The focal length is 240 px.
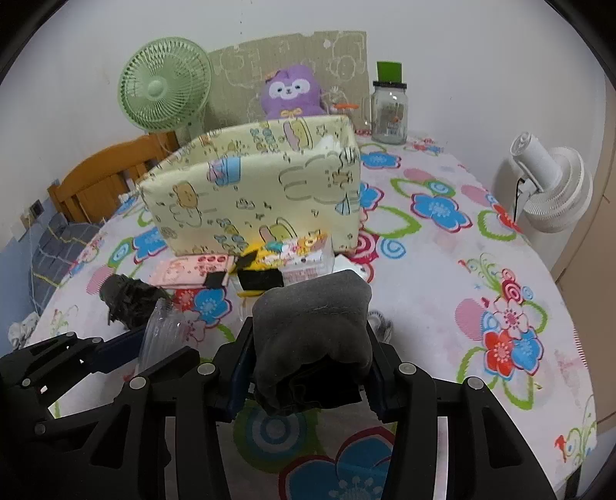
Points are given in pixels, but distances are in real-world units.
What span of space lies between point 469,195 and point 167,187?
369 millimetres

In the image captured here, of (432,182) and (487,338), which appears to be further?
(432,182)

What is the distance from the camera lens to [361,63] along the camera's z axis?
16.13 inches

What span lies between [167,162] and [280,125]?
0.472ft

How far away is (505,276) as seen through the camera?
0.558 feet

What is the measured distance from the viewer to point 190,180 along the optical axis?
160 mm

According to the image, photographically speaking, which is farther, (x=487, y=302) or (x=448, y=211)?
(x=448, y=211)

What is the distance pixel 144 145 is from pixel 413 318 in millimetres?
808

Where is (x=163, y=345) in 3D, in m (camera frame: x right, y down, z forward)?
(-0.080, 0.046, 0.109)

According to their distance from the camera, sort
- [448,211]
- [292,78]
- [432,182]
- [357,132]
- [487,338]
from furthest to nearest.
[357,132], [292,78], [432,182], [448,211], [487,338]

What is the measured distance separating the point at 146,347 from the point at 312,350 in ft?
0.316

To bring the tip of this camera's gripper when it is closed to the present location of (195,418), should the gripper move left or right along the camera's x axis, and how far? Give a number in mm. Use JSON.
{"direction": "left", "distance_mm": 33}

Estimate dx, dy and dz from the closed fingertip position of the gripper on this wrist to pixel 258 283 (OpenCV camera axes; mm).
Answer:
(-34, -22, 36)

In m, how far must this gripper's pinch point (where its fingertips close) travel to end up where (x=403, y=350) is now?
0.070

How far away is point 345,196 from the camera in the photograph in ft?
0.545

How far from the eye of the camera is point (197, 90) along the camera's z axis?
0.329 meters

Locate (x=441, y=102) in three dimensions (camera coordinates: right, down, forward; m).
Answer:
(0.357, -0.426, 0.440)

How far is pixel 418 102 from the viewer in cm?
45.8

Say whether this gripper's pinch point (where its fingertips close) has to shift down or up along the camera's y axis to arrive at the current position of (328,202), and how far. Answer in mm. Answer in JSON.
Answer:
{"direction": "up", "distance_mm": 82}

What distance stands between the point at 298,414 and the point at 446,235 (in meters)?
0.217

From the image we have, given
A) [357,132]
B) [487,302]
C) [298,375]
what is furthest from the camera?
[357,132]

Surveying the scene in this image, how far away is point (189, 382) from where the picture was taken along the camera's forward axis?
0.216ft

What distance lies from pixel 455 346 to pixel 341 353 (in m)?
0.116

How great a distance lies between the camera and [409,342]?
0.146 meters

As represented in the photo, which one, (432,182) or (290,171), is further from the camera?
(432,182)

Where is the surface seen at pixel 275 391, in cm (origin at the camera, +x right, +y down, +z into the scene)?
(-1.1, 4.7, 7.8)

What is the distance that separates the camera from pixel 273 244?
0.187 meters
